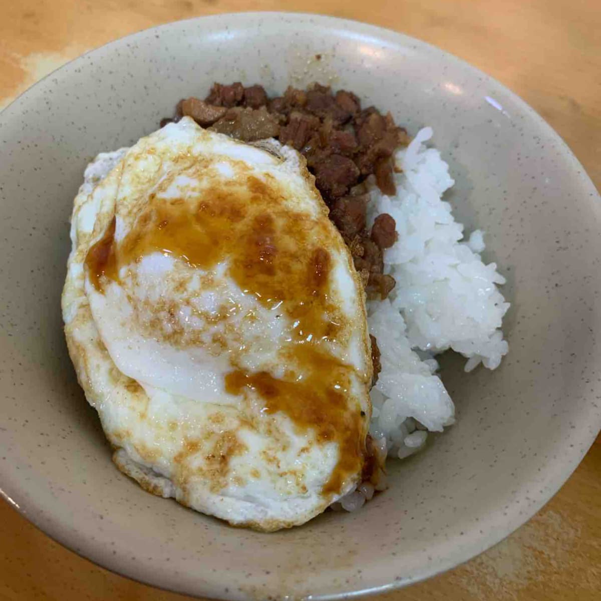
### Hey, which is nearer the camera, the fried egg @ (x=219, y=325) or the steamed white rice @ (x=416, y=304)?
The fried egg is the nearer one.

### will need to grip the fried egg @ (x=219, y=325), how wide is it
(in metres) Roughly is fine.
That'd be about 0.07 metres.

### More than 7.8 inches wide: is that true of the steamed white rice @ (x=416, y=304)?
No.

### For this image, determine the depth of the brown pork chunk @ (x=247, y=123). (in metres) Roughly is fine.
0.20 metres, roughly.

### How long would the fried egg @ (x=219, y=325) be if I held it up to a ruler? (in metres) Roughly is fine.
0.09 metres.

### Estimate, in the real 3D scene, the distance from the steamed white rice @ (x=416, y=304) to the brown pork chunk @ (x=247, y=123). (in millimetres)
I get 70 millimetres.

